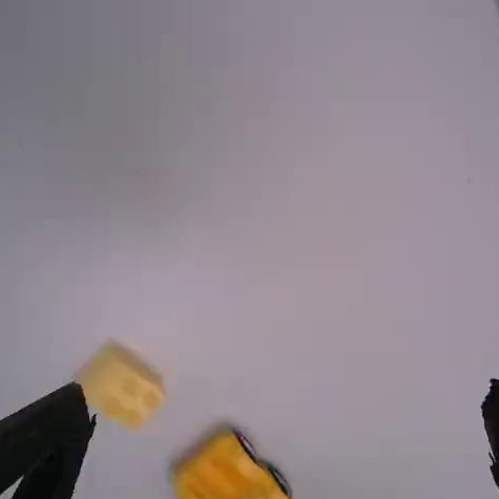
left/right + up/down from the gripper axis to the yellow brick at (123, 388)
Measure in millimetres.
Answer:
You'd move 103 mm left and 113 mm down.
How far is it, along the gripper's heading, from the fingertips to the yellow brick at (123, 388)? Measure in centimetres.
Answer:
That'd be 12.2 cm.
